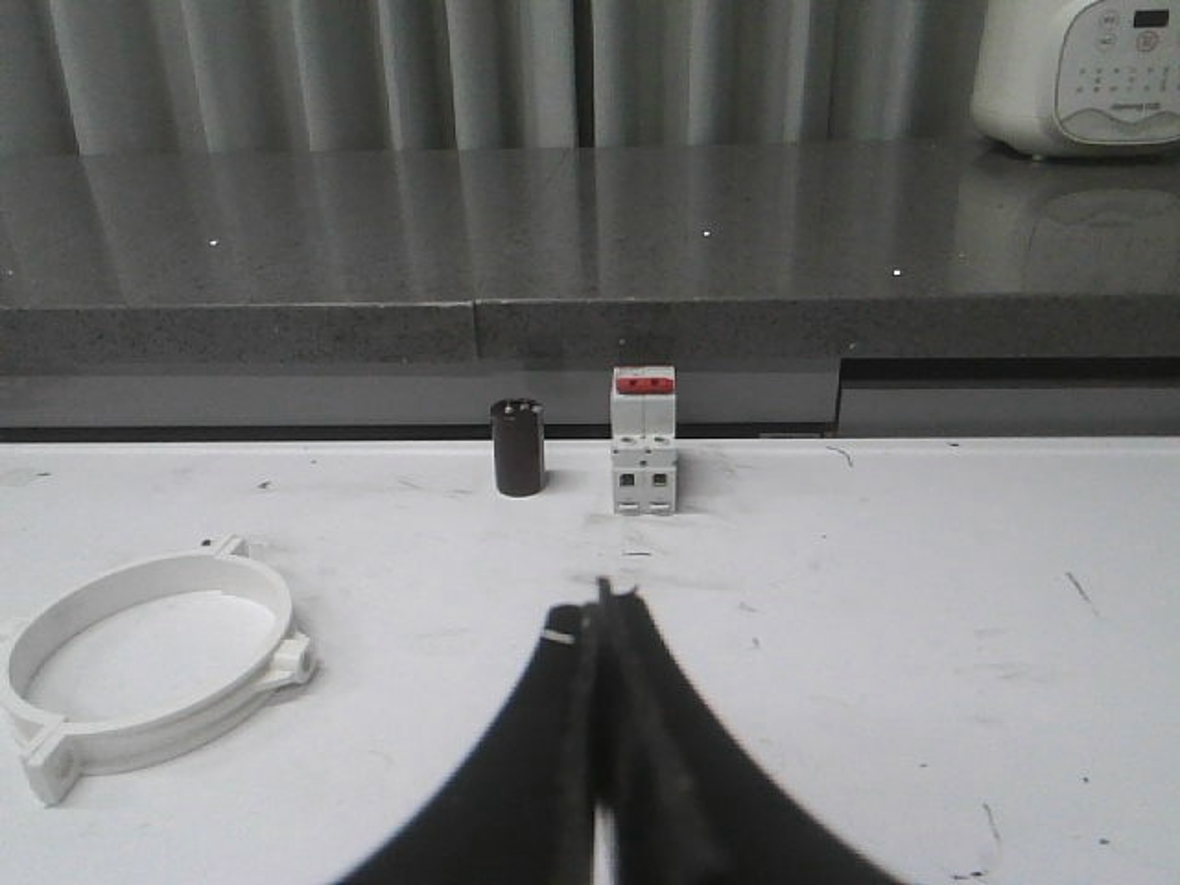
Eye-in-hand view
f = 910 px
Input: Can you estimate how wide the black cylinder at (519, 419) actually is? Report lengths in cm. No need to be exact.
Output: about 3 cm
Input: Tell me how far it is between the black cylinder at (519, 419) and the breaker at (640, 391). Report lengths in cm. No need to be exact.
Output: about 7 cm
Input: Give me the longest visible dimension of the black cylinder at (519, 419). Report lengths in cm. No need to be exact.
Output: about 6 cm
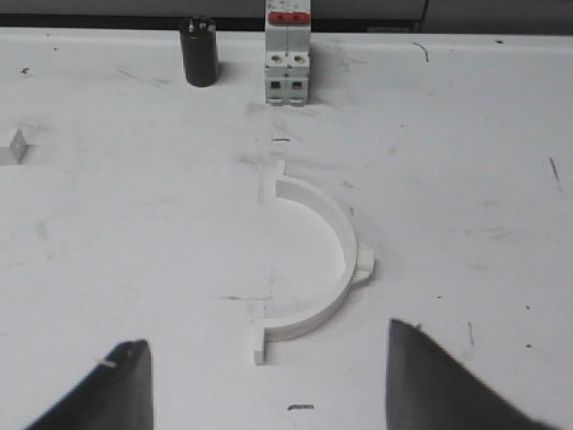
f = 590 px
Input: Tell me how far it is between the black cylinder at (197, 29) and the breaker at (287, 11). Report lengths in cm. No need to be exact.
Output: about 7 cm
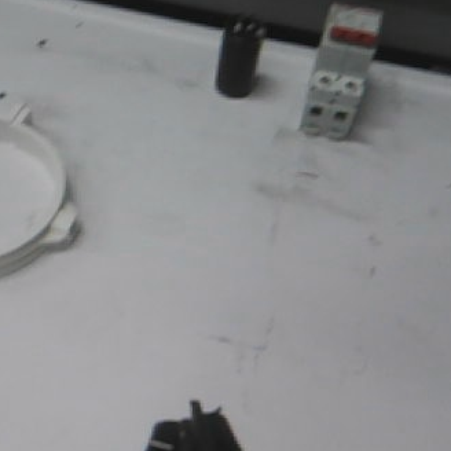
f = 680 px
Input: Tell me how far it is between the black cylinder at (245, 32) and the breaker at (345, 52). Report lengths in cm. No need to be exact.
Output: about 7 cm
